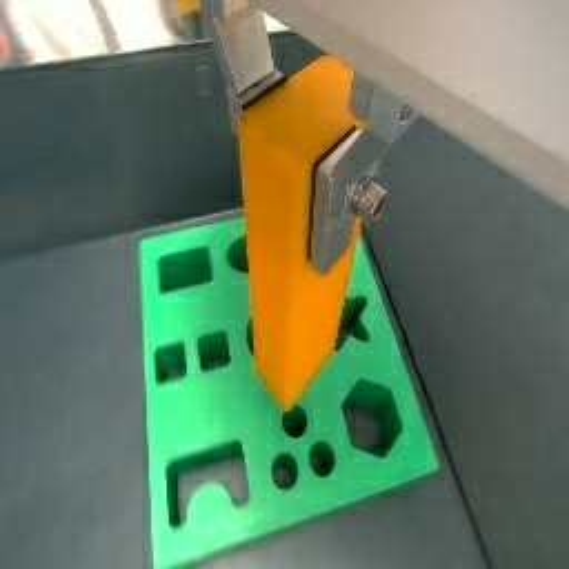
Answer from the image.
Prompt: depth from camera for the surface at column 405, row 405
A: 14.9 cm
B: 30.3 cm
Response: B

Prompt: How much deeper does the surface at column 190, row 125 sit in the image than the surface at column 518, row 276?
A: 20.8 cm
B: 6.9 cm
C: 12.0 cm
D: 4.0 cm
Response: B

Prompt: Check whether the distance from the camera to the surface at column 276, row 330 exceeds 10 cm.
A: Yes
B: No
Response: A

Prompt: I'd like to know the distance between the surface at column 247, row 96 and the surface at column 518, row 276.
A: 16.1 cm
B: 29.7 cm
Response: B

Prompt: For this image, determine the depth of the surface at column 247, row 96.
A: 7.4 cm
B: 22.5 cm
C: 4.2 cm
D: 12.9 cm
Response: D

Prompt: Is the surface at column 125, row 130 more distant from the camera than 70 cm?
A: Yes
B: No
Response: B

Prompt: Under 6 cm from the camera, the surface at column 265, row 176?
A: No
B: Yes
Response: A

Prompt: Not the pixel distance, the real one: how far is the surface at column 265, row 176 from the surface at column 405, row 405?
A: 45.8 cm
B: 172.6 cm
C: 23.6 cm
D: 88.9 cm
Response: C

